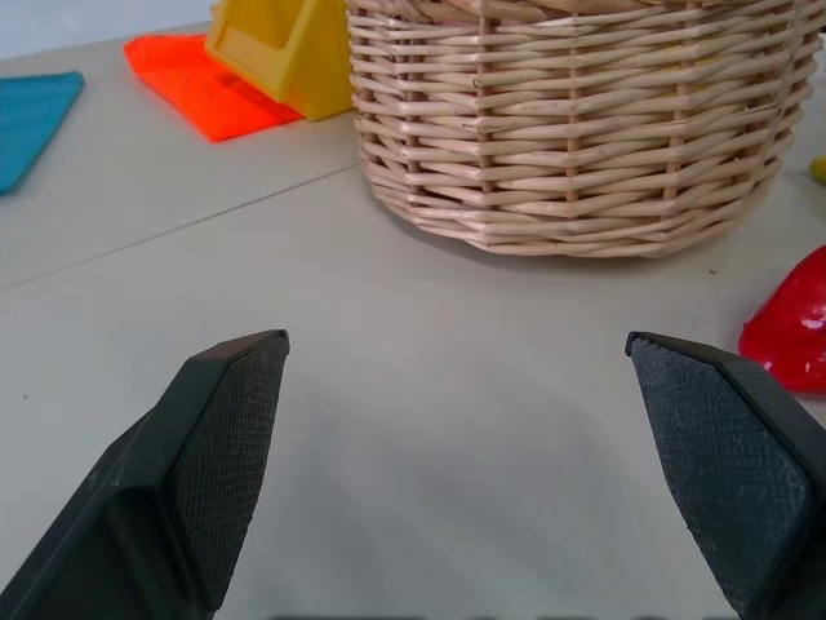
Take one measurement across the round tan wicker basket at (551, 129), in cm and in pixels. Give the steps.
Physical size: about 17.7 cm
Endpoints: (356, 129), (793, 129)
Size in the image = 793 - 356 = 437 px
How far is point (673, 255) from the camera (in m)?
0.223
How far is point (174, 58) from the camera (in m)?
0.419
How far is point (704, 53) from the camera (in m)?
0.158
